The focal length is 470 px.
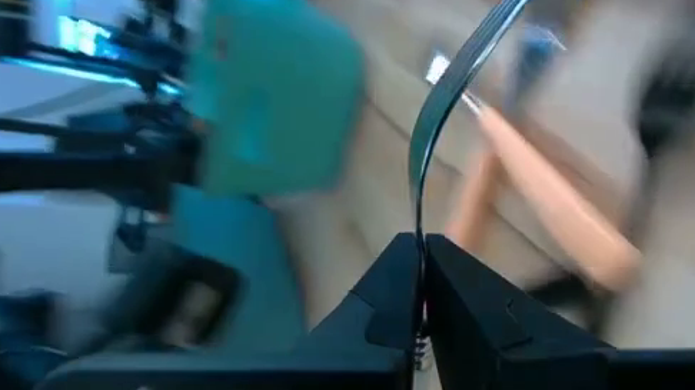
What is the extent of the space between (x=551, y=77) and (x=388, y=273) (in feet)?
0.56

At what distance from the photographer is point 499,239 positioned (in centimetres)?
23.7

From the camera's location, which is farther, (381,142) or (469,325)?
(381,142)

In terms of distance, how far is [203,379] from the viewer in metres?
0.04

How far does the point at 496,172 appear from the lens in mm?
237

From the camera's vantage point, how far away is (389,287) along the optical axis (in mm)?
77

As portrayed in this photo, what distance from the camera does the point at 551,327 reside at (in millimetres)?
64

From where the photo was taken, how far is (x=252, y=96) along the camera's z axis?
36.1 centimetres

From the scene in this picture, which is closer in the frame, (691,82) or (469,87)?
(691,82)

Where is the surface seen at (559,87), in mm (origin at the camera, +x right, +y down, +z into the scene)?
(98, -50, 207)

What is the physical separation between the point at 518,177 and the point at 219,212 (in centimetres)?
44.1

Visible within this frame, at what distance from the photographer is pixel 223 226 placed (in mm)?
552

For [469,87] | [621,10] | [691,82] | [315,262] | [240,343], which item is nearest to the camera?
[691,82]

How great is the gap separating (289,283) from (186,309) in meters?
0.31

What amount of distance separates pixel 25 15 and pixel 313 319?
4.20 m

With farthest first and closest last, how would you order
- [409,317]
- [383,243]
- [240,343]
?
[240,343], [383,243], [409,317]

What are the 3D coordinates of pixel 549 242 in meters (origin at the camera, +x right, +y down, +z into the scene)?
(0.092, 0.022, 0.207)

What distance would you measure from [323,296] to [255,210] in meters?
0.21

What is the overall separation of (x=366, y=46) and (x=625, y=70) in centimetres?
26.8

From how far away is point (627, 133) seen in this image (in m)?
0.17

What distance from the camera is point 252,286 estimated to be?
0.48 metres

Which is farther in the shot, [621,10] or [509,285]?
[621,10]

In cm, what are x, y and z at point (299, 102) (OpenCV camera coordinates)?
(-3.8, -7.5, 38.0)
